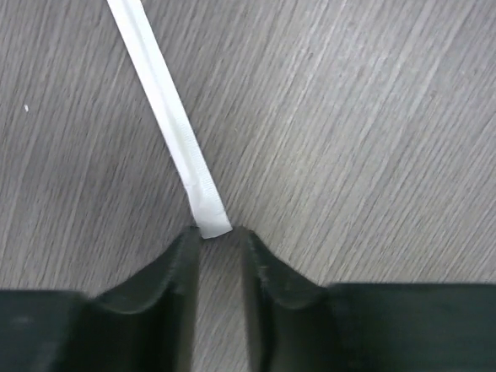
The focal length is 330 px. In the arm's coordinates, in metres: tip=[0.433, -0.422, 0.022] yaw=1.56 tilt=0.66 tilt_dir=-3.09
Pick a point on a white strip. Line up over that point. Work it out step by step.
White strip: at (123, 2)
Spot straight below the gripper: (219, 232)
Offset right in the image: about -0.037 m
Offset up in the image: about 0.096 m
Image right, in the arm's axes = (cos(yaw), sin(yaw)) = (cos(1.56), sin(1.56)) = (0.011, 1.000)
Image up, in the arm's axes = (-sin(yaw), cos(yaw)) = (-1.000, 0.011)
Move = offset right * image right + offset up * image up = -0.037 * (0.011, 1.000) + 0.096 * (-1.000, 0.011) = (-0.096, -0.036) m
New position = tip + move = (0.433, -0.422) + (-0.096, -0.036) = (0.337, -0.458) m
Distance to move = sqrt((-0.096)^2 + (-0.036)^2) = 0.103 m
Already lined up (within 0.02 m)? 0.103 >= 0.02, so no
